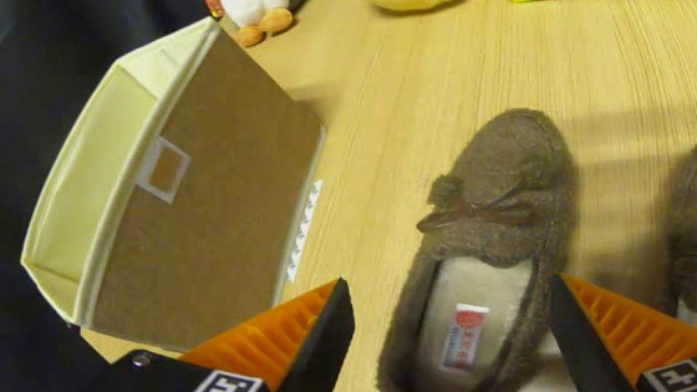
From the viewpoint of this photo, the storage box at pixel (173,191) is 267 mm away.
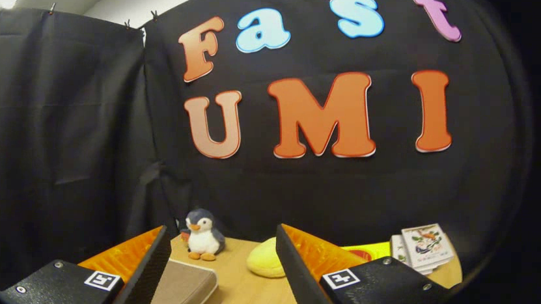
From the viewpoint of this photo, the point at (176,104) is 998 mm away.
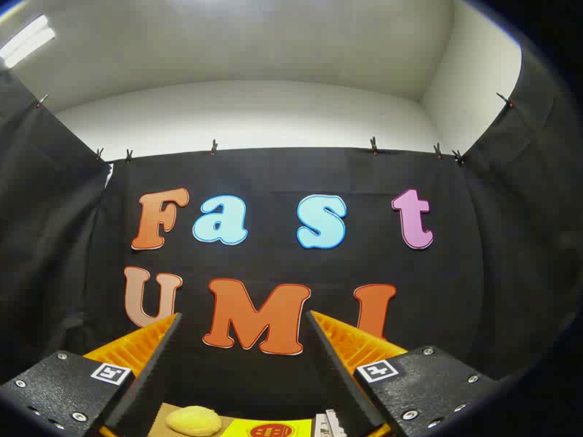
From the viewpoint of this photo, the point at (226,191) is 969 mm away.
